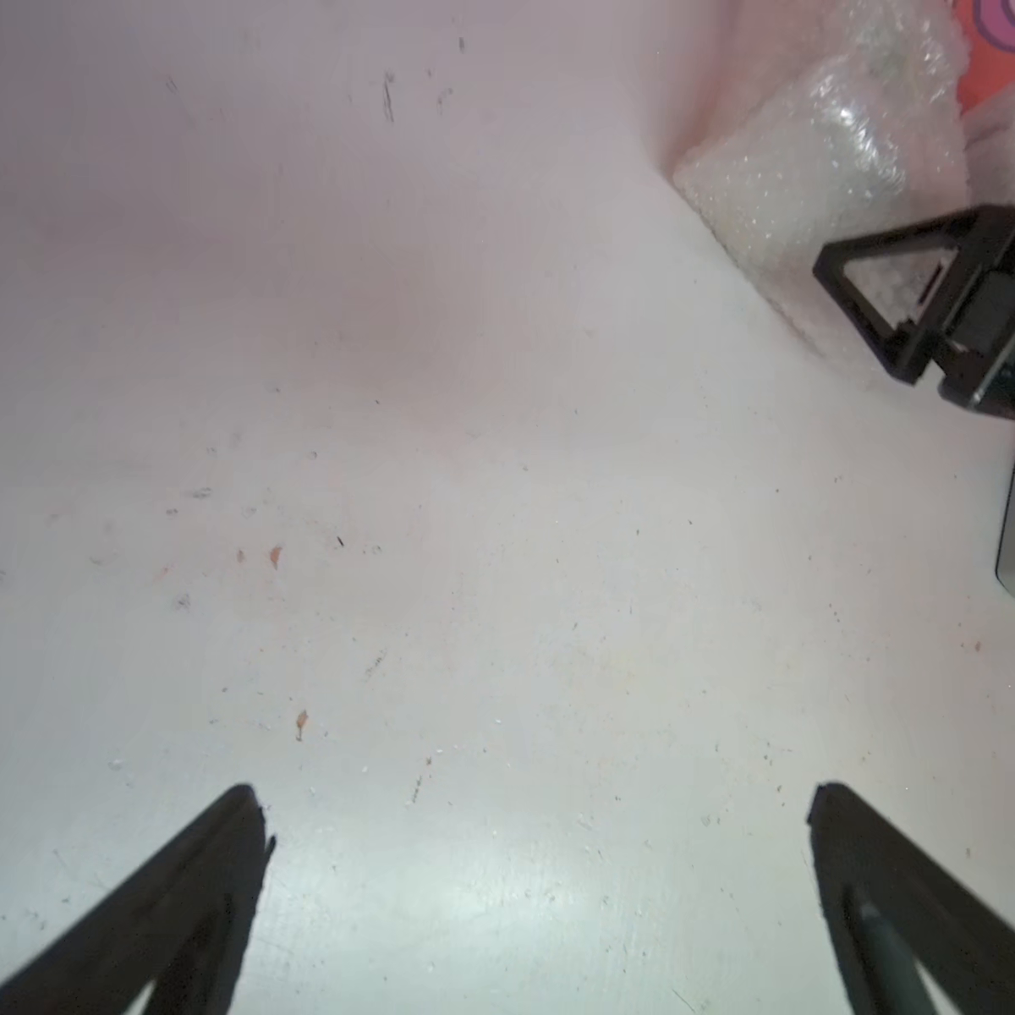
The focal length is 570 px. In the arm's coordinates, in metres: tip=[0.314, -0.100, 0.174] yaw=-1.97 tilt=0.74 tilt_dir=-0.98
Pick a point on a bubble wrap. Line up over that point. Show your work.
Bubble wrap: at (827, 156)
Where the gripper would land: (364, 678)
Offset right in the image ~ 0.202 m
Offset up in the image ~ 0.232 m
Image right, in the arm's axes = (cos(yaw), sin(yaw)) = (cos(-1.97), sin(-1.97)) = (-0.389, -0.921)
Image up, in the arm's axes = (-sin(yaw), cos(yaw)) = (0.921, -0.389)
Move = offset right * image right + offset up * image up = 0.202 * (-0.389, -0.921) + 0.232 * (0.921, -0.389) = (0.135, -0.276) m
Goal = tip + move = (0.314, -0.100) + (0.135, -0.276) = (0.449, -0.376) m
Length of the move = sqrt(0.135**2 + (-0.276)**2) = 0.307 m
Lined up already (within 0.02 m)? 0.307 >= 0.02, so no
